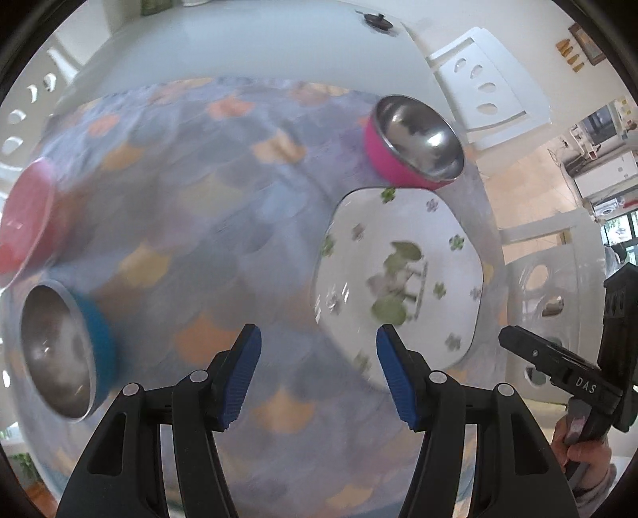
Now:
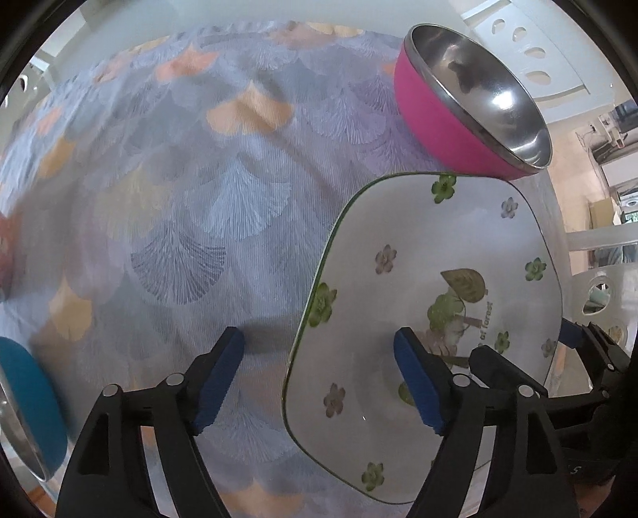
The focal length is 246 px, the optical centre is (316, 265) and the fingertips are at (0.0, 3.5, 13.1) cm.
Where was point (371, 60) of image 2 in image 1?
[352, 115]
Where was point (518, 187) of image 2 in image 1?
[440, 193]
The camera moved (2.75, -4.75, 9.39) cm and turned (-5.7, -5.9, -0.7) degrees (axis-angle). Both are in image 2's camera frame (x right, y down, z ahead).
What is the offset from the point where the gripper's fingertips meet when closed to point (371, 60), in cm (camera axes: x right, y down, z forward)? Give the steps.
Match in image 1: (352, 115)
Lens distortion: too large to triangulate
Depth ≈ 13.6 cm
Right of the camera ≈ 4.3 cm
Down from the camera ≈ -15.8 cm
Offset = (right, down, depth) - fingertips = (4.3, -15.8, 13.6) - (0.0, 3.5, 13.1) = (4.3, -19.3, 0.5) cm
Would the fingertips close on that exact spot? no
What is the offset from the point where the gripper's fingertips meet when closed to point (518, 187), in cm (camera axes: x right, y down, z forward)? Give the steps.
Match in image 1: (440, 193)
Lens distortion: too large to triangulate
Depth ≈ 14.1 cm
Right of the camera ≈ 16.4 cm
Down from the camera ≈ -6.4 cm
Offset = (right, down, depth) - fingertips = (16.4, -6.4, 14.1) - (0.0, 3.5, 13.1) = (16.4, -9.9, 1.0) cm
Would the fingertips close on that exact spot? no
